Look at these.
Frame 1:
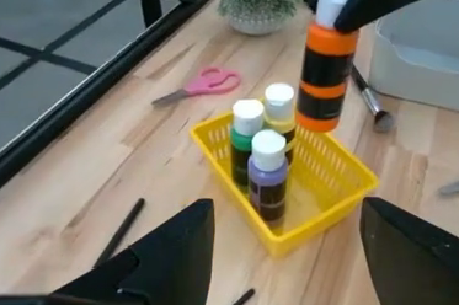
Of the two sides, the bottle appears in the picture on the right.
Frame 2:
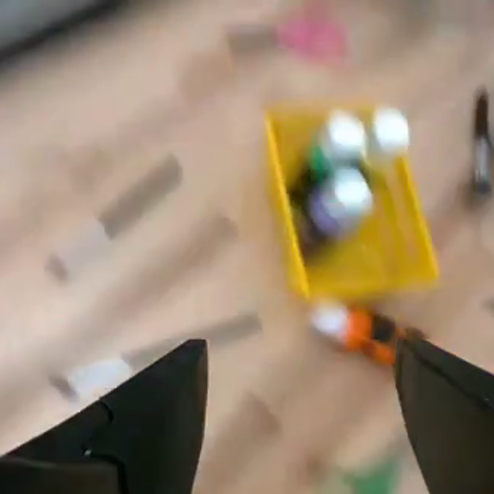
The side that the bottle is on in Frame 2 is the right.
